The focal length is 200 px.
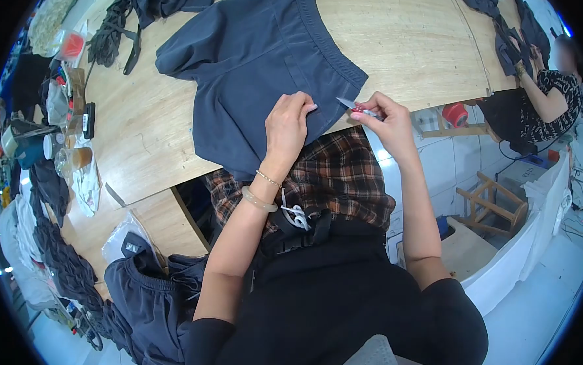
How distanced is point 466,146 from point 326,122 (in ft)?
5.023

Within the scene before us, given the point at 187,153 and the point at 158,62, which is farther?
the point at 187,153

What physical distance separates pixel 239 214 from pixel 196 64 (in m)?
0.300

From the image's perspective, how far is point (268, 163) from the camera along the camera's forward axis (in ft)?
1.058

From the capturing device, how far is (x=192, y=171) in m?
0.396

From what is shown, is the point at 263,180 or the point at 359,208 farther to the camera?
the point at 359,208

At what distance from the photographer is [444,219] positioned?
3.985 ft

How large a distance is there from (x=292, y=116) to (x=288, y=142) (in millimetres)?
40

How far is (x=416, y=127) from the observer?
1.108 meters

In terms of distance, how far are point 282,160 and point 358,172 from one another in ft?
0.582

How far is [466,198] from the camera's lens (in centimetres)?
123.8

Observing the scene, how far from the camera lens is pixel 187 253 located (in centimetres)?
49.8

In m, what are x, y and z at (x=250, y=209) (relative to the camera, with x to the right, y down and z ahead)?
(-0.065, 0.043, 0.316)

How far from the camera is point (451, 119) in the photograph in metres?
0.527

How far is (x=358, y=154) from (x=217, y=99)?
0.308 metres

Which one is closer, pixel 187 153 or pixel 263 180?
pixel 263 180

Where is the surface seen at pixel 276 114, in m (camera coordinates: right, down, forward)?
(-0.023, -0.106, 0.299)

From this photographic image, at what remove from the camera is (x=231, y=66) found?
32.6cm

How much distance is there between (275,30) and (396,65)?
0.262 meters

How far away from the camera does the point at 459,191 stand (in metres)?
1.230

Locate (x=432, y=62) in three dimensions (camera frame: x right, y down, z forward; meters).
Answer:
(0.335, -0.283, 0.325)
